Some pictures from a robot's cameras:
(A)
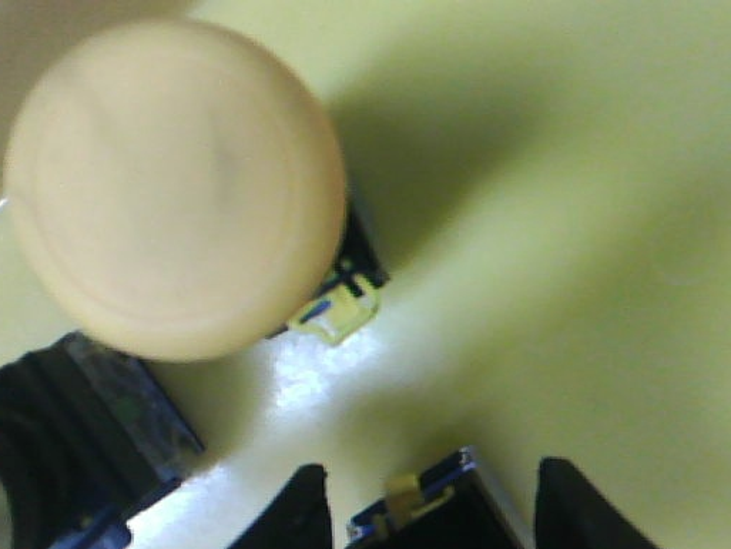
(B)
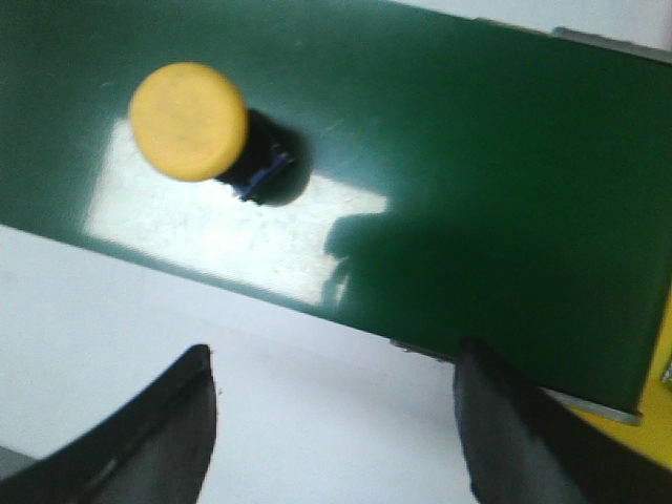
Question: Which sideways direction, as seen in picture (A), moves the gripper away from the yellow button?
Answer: right

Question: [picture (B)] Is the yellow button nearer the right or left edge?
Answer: left

